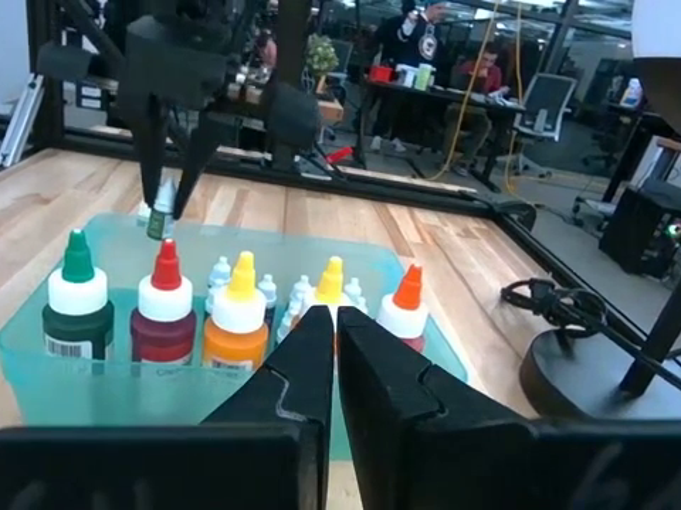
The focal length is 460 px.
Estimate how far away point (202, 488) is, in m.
0.04
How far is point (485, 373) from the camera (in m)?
0.38
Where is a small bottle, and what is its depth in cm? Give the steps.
Location: (78, 312)
Edge pixels: (78, 230), (78, 357)
Span in pixels = 357 - 230 = 127 px
Real span ≈ 6.1 cm
Distance from the camera = focal length · real span / span in pixels = 460 · 6.1 / 127 = 22.1 cm
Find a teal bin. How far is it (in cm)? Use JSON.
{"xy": [71, 391], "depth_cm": 21.8}
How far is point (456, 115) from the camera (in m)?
3.56
